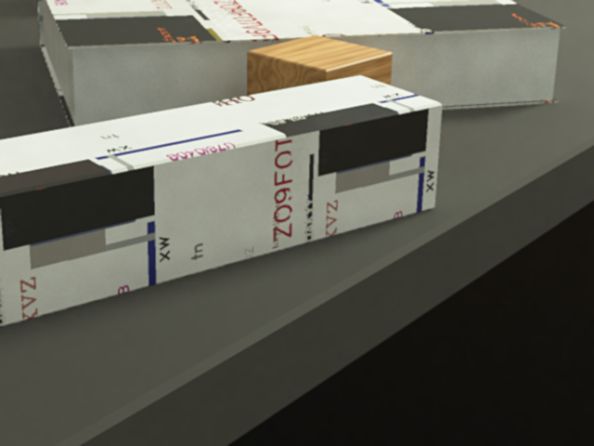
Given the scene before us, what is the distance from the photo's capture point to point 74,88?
473 millimetres

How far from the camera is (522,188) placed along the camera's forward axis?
0.437 metres

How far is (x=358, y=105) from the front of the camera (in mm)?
388

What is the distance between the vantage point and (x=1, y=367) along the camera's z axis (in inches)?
11.75

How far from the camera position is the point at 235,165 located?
349mm

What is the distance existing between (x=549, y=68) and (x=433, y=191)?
0.497 ft

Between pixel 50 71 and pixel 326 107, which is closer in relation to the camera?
pixel 326 107

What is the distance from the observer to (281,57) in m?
0.440

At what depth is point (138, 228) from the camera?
335 mm

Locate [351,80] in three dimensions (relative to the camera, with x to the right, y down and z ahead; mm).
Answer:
(19, -50, 417)

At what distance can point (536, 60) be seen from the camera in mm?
525

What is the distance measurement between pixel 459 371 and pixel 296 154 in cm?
93.4

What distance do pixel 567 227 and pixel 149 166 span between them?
86.1 centimetres

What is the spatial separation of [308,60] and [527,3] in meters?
0.344

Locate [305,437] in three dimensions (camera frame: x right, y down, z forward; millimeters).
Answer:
(11, 256, 1428)

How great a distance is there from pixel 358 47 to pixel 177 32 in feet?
0.269

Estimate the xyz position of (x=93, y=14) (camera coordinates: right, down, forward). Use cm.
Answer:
(-8.9, -9.1, 52.0)

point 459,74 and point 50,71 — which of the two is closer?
point 459,74

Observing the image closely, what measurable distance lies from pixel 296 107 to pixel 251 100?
1.6 centimetres

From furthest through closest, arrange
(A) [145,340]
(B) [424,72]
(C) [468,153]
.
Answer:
(B) [424,72] → (C) [468,153] → (A) [145,340]

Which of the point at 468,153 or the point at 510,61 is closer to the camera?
the point at 468,153

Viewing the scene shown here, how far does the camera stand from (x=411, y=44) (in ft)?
1.660

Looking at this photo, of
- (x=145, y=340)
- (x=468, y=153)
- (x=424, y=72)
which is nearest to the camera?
(x=145, y=340)
